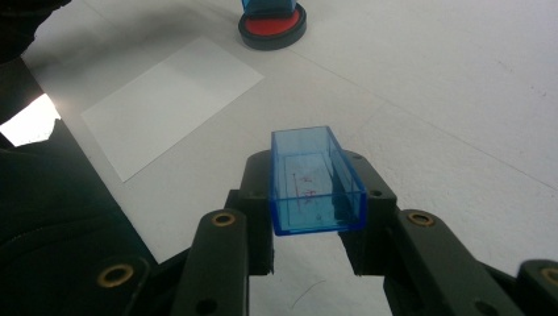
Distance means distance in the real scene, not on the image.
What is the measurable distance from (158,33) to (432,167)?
1.030ft

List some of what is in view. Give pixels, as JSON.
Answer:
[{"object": "clear blue rectangular cap", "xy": [316, 179]}]

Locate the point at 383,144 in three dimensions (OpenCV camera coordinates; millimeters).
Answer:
(76, -10, 203)

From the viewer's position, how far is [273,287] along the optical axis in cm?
16.5

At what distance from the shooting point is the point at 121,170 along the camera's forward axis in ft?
0.752

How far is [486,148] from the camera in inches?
7.43

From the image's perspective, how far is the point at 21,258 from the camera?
6.85 inches

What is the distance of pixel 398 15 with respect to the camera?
27.6cm

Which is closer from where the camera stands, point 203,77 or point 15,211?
point 15,211

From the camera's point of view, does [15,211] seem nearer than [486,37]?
Yes

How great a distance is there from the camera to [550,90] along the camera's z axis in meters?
0.204

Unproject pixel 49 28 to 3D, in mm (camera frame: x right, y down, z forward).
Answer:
(-298, -170, 370)

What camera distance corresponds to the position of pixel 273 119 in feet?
0.760

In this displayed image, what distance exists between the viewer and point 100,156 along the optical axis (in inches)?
9.50

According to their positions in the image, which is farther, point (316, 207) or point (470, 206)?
point (470, 206)

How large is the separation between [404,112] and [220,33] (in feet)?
0.682

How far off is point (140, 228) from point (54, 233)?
5.3 cm

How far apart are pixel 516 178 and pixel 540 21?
0.529 ft
